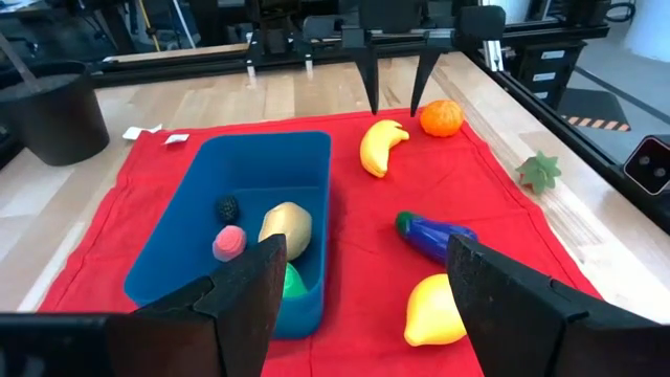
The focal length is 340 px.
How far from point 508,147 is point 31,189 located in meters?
0.575

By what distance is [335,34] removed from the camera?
0.337 meters

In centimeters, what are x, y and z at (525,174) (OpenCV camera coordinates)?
(19.1, -1.8, 34.4)

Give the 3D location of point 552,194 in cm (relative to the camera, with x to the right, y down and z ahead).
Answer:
(21.8, 0.2, 34.3)

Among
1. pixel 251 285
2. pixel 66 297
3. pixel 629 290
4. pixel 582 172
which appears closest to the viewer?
pixel 251 285

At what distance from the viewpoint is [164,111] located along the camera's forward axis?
53.6 cm

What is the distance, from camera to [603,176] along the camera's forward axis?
1.194ft

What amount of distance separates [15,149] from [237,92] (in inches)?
12.44

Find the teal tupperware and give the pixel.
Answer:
(242, 224)

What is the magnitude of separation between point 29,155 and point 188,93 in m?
0.238

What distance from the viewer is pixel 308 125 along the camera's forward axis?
0.474m

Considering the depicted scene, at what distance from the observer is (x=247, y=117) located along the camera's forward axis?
50.4 centimetres

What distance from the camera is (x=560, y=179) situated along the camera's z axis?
36.0 centimetres

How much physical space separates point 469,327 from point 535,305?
3.0 centimetres

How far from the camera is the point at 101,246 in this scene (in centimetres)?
32.1

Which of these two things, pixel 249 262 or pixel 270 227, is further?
pixel 270 227

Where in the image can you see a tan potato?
(285, 227)

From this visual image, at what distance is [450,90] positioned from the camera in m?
0.533

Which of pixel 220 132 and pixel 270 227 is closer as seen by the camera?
pixel 270 227
